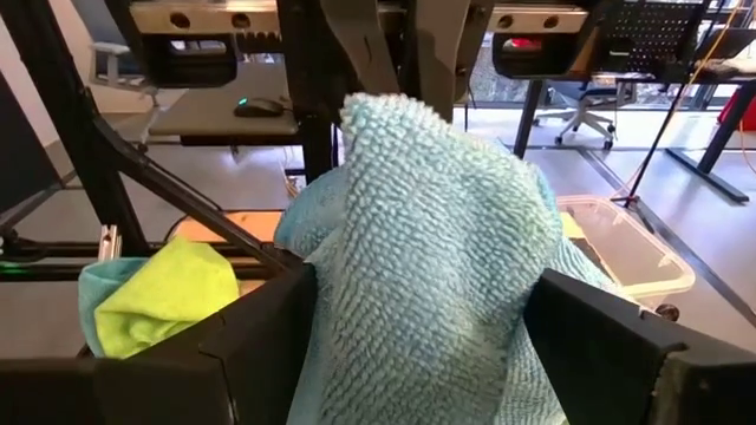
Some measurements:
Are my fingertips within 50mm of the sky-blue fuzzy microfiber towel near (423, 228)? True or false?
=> True
